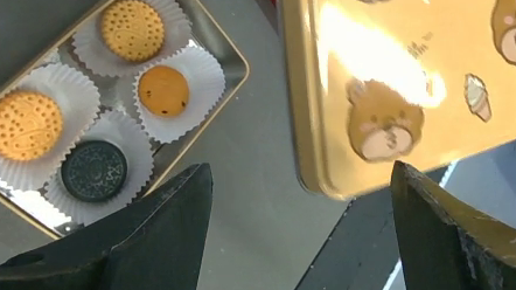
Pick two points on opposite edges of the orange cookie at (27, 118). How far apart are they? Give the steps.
Real size ≈ 4.6 cm
Opposite edges: (8, 157), (40, 93)
Size in pixels = √((40 - 8)² + (157 - 93)²) = 72 px
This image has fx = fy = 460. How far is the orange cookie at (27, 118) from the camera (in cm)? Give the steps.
Distance from the camera = focal length × real size / size in pixels = 460 × 4.6 / 72 = 29.4 cm
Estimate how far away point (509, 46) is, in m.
0.201
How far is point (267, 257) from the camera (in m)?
0.458
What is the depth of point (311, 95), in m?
0.150
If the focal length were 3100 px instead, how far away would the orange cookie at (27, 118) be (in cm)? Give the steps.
Distance from the camera = focal length × real size / size in pixels = 3100 × 4.6 / 72 = 198.1 cm
